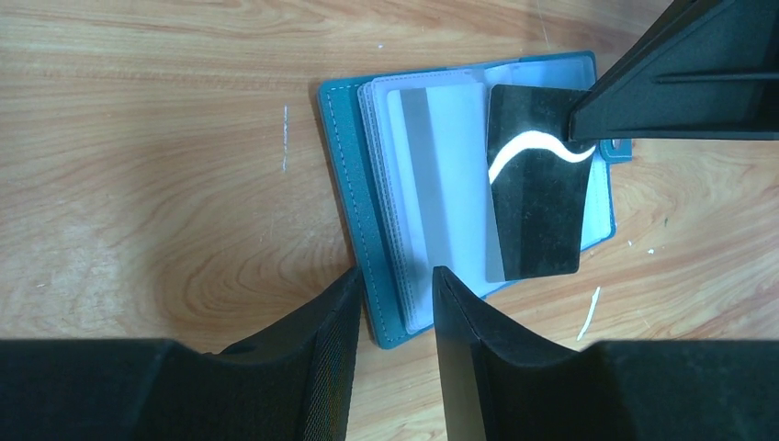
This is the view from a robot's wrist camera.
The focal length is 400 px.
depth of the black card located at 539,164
Roughly 17.7 centimeters from the viewpoint.
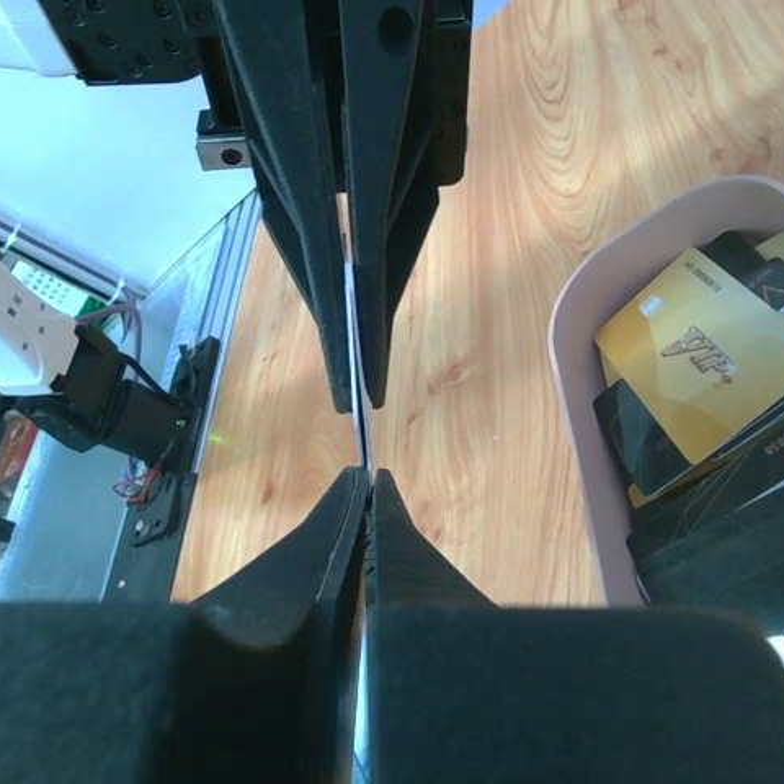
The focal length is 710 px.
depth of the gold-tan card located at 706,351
Roughly 25.2 centimeters from the viewpoint.
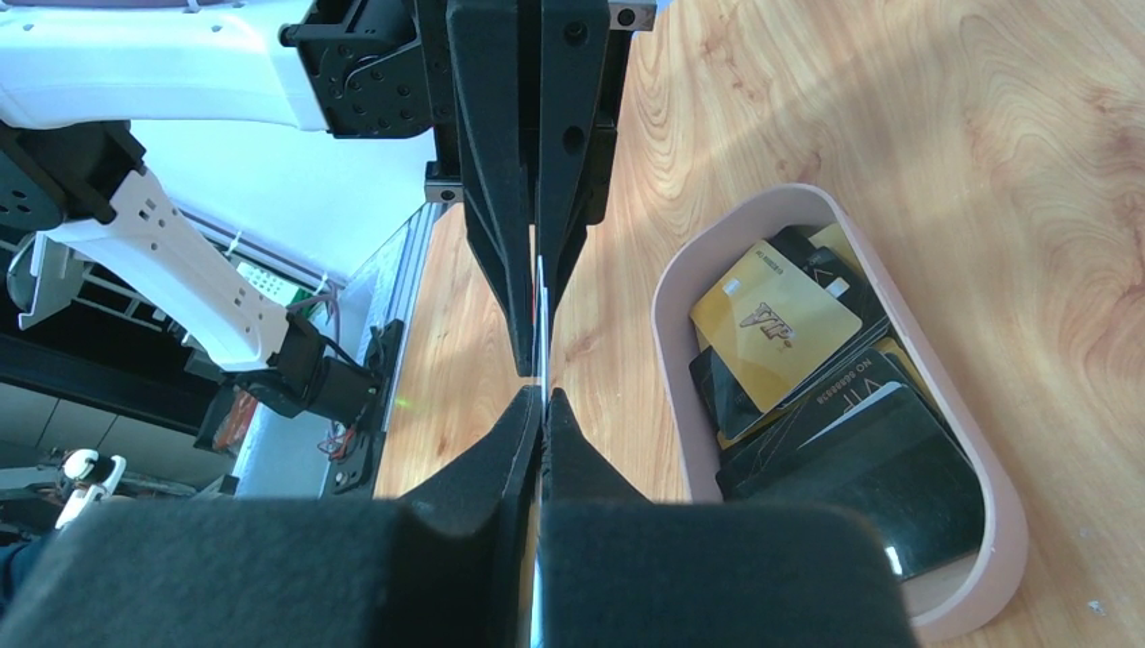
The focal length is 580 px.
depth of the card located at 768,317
Roughly 26.5 centimeters from the viewpoint.
